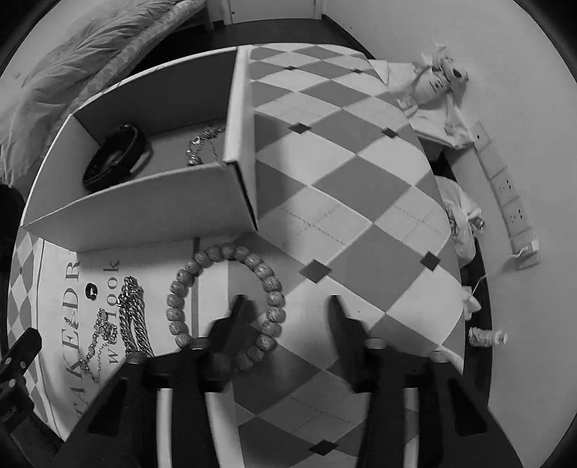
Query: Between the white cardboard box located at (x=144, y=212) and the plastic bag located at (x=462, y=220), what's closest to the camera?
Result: white cardboard box
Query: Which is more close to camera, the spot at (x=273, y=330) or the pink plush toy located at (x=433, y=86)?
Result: spot at (x=273, y=330)
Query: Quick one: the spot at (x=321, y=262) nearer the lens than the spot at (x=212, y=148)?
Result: Yep
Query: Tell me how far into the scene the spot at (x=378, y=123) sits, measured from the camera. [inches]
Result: 6.8
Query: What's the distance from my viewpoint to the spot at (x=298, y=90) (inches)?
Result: 7.4
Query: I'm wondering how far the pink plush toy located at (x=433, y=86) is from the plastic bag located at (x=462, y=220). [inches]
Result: 17.2
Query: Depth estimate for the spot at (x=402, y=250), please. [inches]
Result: 5.4
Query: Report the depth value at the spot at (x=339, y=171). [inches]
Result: 6.1
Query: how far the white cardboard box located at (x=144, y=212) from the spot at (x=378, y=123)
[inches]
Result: 8.0
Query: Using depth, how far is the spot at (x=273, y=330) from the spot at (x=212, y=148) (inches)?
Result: 5.7
